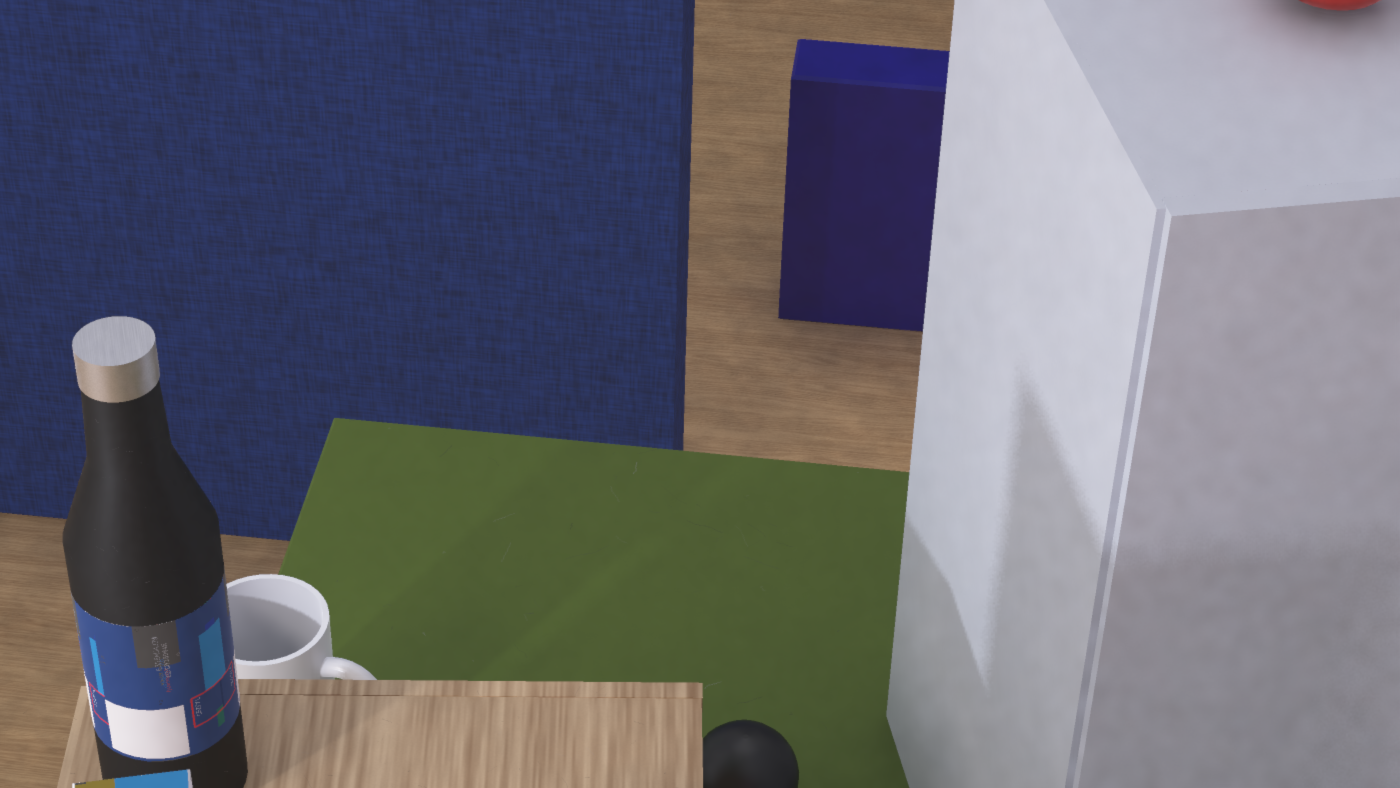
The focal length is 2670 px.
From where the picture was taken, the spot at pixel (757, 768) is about 134 cm away.
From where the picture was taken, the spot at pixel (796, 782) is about 136 cm away.
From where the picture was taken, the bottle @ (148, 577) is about 102 cm away.
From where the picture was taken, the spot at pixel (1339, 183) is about 94 cm away.
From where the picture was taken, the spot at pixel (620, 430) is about 277 cm away.
